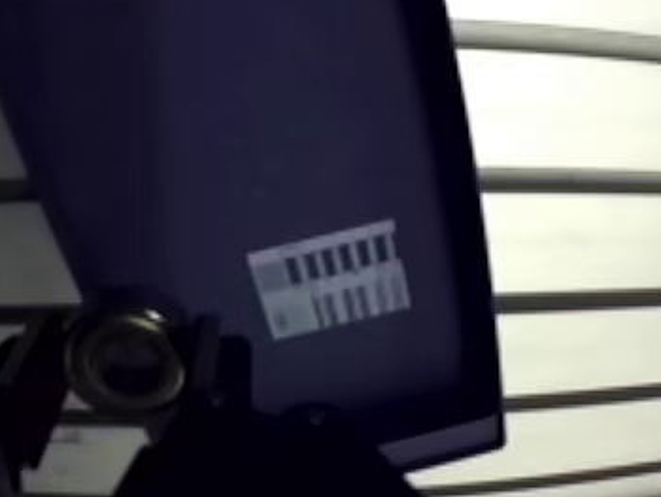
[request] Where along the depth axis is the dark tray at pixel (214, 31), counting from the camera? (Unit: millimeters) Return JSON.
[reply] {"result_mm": 206}
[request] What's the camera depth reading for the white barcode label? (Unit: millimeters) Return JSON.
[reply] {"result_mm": 246}
